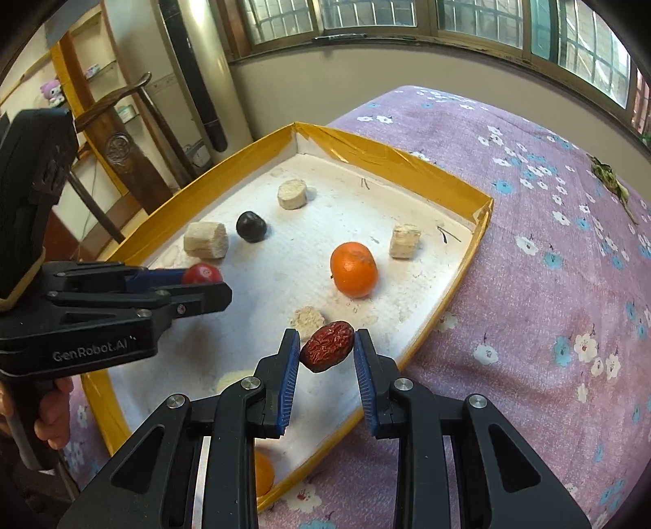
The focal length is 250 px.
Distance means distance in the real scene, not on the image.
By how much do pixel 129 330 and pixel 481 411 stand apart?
4.83 inches

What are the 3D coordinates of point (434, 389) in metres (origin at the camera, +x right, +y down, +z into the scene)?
(0.066, 0.070, 0.127)

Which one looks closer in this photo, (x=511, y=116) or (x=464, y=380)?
(x=464, y=380)

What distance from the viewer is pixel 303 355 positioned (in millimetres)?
116

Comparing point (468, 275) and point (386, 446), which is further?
point (468, 275)

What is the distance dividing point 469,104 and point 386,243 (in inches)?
16.17

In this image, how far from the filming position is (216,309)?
0.139 meters

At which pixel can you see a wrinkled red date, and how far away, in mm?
(328, 351), 113 mm

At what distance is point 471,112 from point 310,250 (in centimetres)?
39.3

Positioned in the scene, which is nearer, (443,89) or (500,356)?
(500,356)

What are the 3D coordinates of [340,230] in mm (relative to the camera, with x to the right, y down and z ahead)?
(14, -33, 203)

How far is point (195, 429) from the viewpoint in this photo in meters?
0.062

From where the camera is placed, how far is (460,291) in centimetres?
16.2

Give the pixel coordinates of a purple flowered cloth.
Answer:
(549, 252)

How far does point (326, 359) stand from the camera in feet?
0.371

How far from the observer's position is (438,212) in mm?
203

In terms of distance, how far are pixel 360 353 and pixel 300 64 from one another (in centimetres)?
159.5

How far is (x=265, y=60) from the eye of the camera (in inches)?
44.99

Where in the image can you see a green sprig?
(610, 179)

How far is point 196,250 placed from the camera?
184mm
